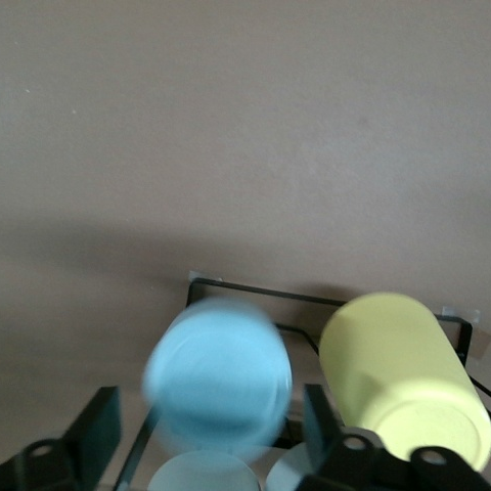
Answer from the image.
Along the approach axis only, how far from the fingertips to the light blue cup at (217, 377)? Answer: The light blue cup at (217, 377) is 1.0 in ahead.
